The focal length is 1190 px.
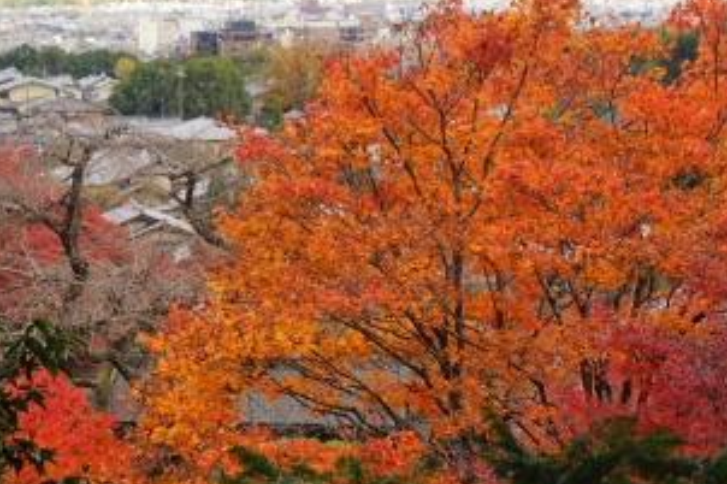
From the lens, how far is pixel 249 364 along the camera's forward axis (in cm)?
909

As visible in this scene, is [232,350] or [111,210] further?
[111,210]

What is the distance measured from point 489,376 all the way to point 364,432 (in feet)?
3.90

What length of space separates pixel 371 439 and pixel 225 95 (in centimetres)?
4541

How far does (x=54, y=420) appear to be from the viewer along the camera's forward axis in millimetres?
8884

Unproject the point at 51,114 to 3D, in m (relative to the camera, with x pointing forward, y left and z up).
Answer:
(14.49, 3.87, 1.58)

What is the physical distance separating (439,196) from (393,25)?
6.06 feet

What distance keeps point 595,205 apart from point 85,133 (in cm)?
696

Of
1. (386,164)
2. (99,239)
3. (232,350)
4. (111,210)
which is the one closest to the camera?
(232,350)

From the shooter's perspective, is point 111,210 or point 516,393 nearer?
point 516,393

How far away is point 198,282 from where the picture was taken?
14588 mm

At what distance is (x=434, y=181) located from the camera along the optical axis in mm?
10257

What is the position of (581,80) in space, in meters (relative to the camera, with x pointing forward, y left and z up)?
(11.41, -2.07, 1.54)

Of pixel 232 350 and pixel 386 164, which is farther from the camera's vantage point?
pixel 386 164

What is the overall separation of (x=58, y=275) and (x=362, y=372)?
3.68 metres

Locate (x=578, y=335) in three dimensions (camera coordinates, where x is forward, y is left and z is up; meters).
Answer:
(8.39, -1.47, -0.64)

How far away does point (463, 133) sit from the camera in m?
9.84

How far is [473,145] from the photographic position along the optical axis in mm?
10027

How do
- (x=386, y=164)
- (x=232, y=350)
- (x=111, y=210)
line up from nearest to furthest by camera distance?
(x=232, y=350) < (x=386, y=164) < (x=111, y=210)

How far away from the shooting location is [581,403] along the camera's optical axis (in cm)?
778

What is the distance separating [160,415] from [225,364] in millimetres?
974

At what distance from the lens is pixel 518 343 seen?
8.83 metres

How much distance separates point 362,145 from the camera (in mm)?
10020
